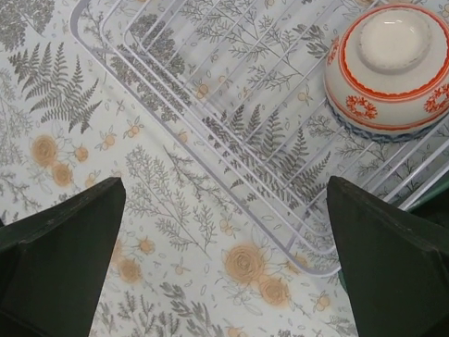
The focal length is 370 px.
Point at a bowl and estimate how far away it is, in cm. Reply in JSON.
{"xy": [395, 71], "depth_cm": 26.3}
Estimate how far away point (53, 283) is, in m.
0.090
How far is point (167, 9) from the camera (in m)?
0.419
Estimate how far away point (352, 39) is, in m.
0.289
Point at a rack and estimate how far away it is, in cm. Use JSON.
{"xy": [218, 32], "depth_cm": 40.3}
